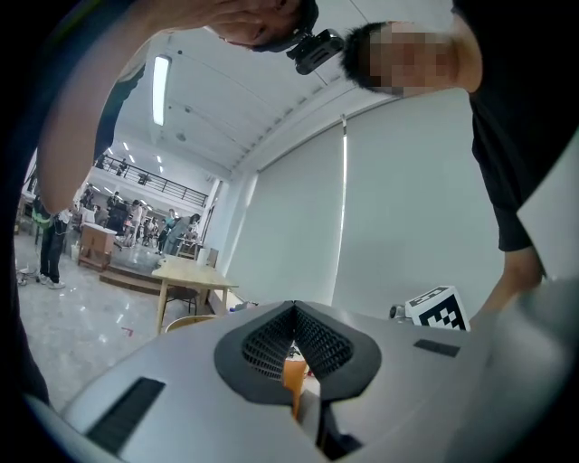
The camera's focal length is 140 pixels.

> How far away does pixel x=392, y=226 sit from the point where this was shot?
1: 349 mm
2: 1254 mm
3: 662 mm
3
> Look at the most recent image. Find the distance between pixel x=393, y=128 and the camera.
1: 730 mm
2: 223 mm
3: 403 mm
1
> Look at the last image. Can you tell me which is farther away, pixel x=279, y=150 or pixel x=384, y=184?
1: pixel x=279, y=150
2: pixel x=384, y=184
1
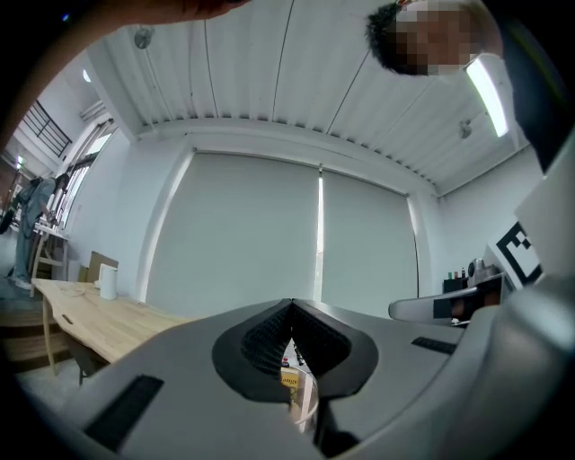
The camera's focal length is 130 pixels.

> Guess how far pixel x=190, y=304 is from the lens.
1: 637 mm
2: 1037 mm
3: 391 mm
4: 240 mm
2
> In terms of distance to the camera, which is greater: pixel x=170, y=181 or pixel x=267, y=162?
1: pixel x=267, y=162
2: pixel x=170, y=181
1
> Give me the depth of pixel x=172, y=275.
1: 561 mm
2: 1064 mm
2
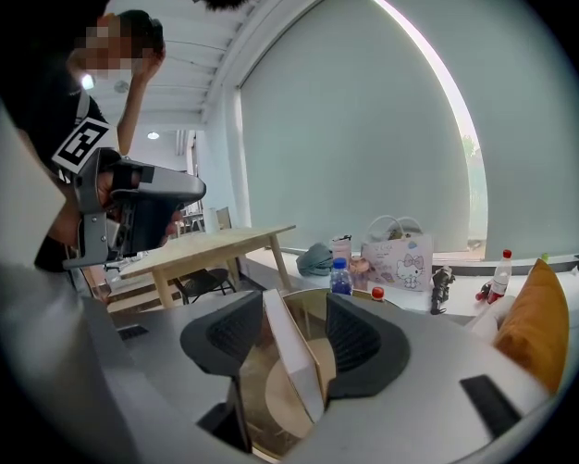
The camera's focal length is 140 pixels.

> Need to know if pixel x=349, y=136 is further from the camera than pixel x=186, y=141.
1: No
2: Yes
1
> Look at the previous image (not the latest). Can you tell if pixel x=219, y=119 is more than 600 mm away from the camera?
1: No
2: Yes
2
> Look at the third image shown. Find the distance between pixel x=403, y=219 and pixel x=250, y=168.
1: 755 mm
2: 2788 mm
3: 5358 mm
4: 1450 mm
4
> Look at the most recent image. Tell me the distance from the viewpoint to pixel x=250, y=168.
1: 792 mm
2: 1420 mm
2
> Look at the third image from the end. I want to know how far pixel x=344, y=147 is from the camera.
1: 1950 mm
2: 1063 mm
2
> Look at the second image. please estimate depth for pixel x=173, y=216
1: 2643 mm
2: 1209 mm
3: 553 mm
2
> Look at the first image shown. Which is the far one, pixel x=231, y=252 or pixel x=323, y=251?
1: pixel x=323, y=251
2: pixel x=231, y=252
2
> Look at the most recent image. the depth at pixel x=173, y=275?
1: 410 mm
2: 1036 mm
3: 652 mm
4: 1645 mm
1
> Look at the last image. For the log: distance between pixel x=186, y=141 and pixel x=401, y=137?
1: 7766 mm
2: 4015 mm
1
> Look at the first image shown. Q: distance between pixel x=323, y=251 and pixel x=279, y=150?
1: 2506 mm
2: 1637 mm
2
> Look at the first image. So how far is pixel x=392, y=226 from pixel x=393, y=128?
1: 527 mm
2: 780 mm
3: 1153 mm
2
